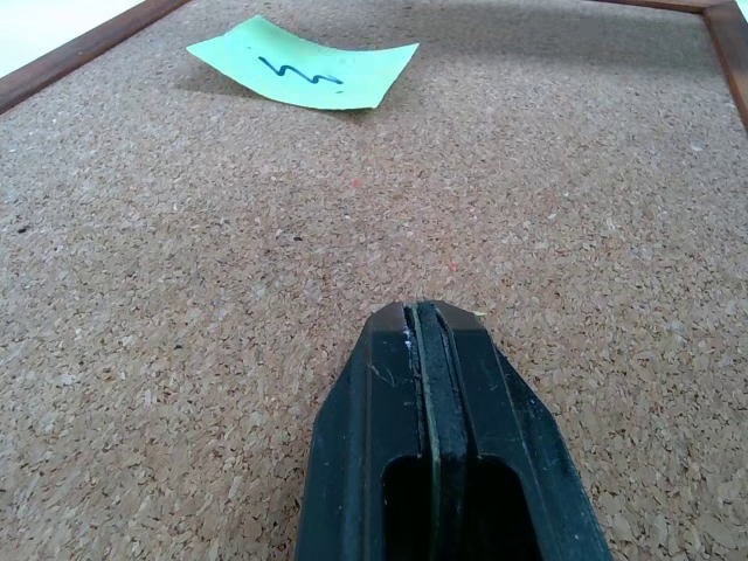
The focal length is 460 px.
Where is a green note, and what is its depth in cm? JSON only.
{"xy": [289, 69], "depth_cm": 19.2}
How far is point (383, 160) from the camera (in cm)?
15.3
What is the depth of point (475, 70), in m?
0.197
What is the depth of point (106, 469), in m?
0.088
